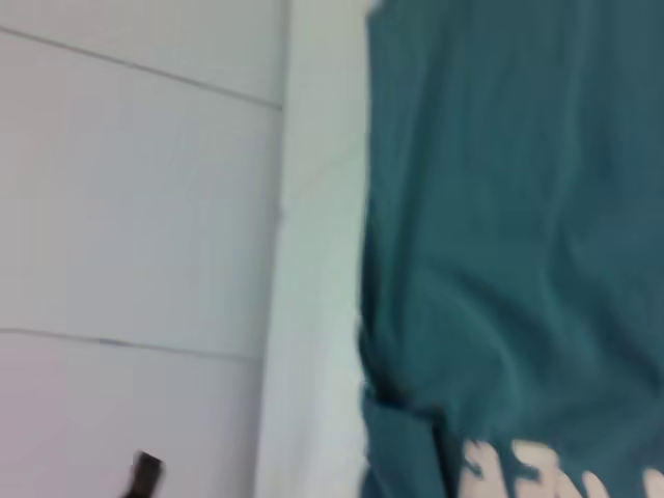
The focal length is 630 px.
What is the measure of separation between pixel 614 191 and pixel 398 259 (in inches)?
8.74

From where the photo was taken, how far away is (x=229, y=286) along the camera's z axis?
37.14 inches

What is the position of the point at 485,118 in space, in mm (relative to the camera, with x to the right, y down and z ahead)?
(101, -92, 435)

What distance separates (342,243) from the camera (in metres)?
0.656

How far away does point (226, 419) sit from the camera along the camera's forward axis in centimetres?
92.1

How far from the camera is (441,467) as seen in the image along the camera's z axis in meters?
0.418

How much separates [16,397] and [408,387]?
0.578 meters

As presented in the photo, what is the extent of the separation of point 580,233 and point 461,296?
4.40 inches

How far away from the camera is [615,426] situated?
295 mm

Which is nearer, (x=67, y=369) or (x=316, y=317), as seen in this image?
(x=316, y=317)

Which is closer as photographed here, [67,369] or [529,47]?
[529,47]

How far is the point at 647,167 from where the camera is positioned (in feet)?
0.981

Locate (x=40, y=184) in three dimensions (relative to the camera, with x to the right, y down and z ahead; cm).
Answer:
(-39.3, -9.0, 84.2)

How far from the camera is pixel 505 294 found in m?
0.382

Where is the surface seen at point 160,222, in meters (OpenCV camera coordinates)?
(-0.255, -0.042, 0.906)

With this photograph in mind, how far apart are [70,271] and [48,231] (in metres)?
0.059

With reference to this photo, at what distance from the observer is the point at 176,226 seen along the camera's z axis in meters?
0.915

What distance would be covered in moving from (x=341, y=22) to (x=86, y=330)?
20.57 inches

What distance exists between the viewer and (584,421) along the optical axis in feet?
1.025

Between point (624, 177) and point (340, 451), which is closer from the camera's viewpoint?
point (624, 177)

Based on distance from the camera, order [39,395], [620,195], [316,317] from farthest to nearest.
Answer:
1. [39,395]
2. [316,317]
3. [620,195]

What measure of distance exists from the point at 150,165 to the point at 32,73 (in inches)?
7.43

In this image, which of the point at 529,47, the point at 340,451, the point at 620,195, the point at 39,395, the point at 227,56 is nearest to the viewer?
the point at 620,195
